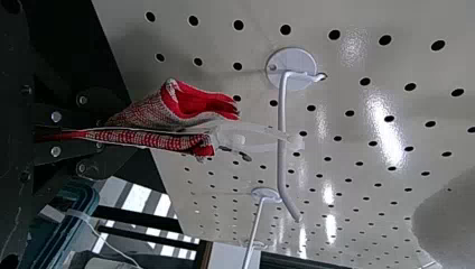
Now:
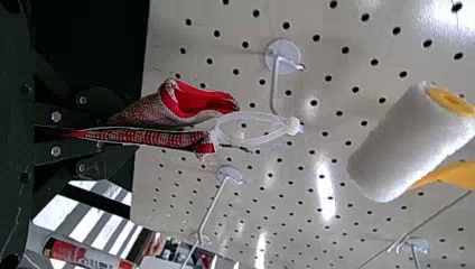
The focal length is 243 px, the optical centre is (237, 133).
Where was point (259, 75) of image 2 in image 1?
[267, 97]
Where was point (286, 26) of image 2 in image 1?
[286, 31]
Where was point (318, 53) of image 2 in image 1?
[342, 54]
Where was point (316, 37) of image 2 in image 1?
[334, 33]
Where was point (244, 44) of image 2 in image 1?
[236, 65]
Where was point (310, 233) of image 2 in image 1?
[375, 234]
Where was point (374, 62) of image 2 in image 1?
[436, 44]
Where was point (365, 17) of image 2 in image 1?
out of view
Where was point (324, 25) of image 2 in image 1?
[342, 14]
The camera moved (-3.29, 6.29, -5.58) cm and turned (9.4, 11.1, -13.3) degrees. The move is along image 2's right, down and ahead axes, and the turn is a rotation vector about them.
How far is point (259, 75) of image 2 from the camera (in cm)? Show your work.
In image 1: (267, 97)
Lens distortion: small
Without the rotation = (267, 97) rotated by (-9.4, -11.1, 13.3) degrees = (223, 139)
Disparity in y = 139 - 75 = 64 px
Pixels from centre = 139 - 133 = 6 px
Depth = (focal length * move down - pixels from centre * move ahead) / disparity = (243 * 6.29 - 6 * (-5.58)) / 64 = (1528.47 - (-33.48)) / 64 = 1561.95 / 64 = 24.4 cm
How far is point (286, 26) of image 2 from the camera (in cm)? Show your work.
In image 1: (286, 31)
Lens distortion: small
Without the rotation = (286, 31) rotated by (-9.4, -11.1, 13.3) degrees = (253, 85)
Disparity in y = 85 - 26 = 59 px
Pixels from centre = 85 - 133 = -48 px
Depth = (focal length * move down - pixels from centre * move ahead) / disparity = (243 * 6.29 - (-48) * (-5.58)) / 59 = (1528.47 - 267.84) / 59 = 1260.63 / 59 = 21.4 cm
